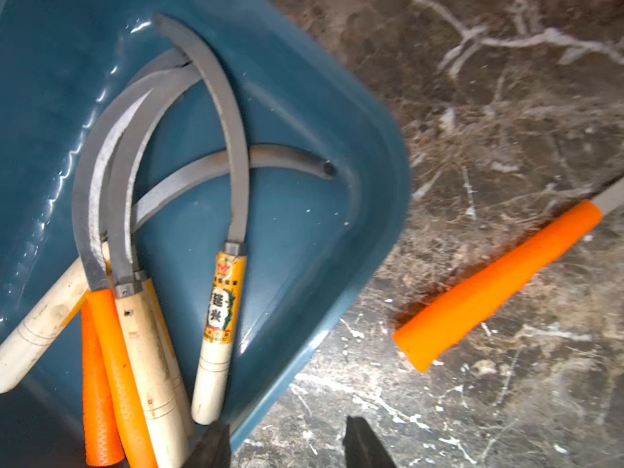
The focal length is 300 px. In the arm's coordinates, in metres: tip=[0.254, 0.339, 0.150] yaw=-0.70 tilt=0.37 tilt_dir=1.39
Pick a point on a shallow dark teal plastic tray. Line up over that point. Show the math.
Shallow dark teal plastic tray: pixel (14, 114)
Spot straight below the gripper: (313, 348)
Error right in the image ~ -0.201 m
Error up in the image ~ 0.125 m
Image right, in the arm's axes = (cos(yaw), sin(yaw)) = (cos(-0.70), sin(-0.70)) = (0.765, -0.644)
Image up, in the arm's axes = (-sin(yaw), cos(yaw)) = (0.644, 0.765)
Move = error right * image right + error up * image up = -0.201 * (0.765, -0.644) + 0.125 * (0.644, 0.765) = (-0.073, 0.225) m
Target = tip + move = (0.254, 0.339) + (-0.073, 0.225) = (0.181, 0.564) m
Length of the move = sqrt((-0.073)**2 + 0.225**2) = 0.237 m
Lined up before moving (within 0.02 m)? 0.237 >= 0.02, so no
